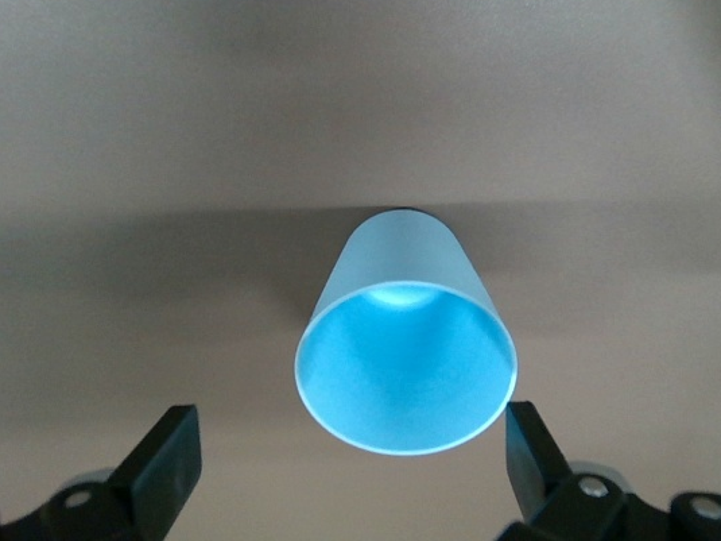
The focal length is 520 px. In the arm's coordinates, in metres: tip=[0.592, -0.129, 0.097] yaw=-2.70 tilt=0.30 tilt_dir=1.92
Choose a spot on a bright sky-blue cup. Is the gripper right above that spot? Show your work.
Bright sky-blue cup: at (407, 358)
Going straight down, the gripper lands at: (370, 255)
Error right in the image ≈ 0.018 m
Error up in the image ≈ -0.033 m
Image right, in the arm's axes = (cos(yaw), sin(yaw)) = (cos(-2.70), sin(-2.70)) = (-0.904, -0.427)
Image up, in the arm's axes = (-sin(yaw), cos(yaw)) = (0.427, -0.904)
Move = error right * image right + error up * image up = 0.018 * (-0.904, -0.427) + (-0.033) * (0.427, -0.904) = (-0.030, 0.022) m
New position = tip + move = (0.592, -0.129) + (-0.030, 0.022) = (0.562, -0.107) m
Distance to move = sqrt((-0.030)^2 + 0.022^2) = 0.037 m
Lined up (within 0.02 m)? 0.037 >= 0.02, so no
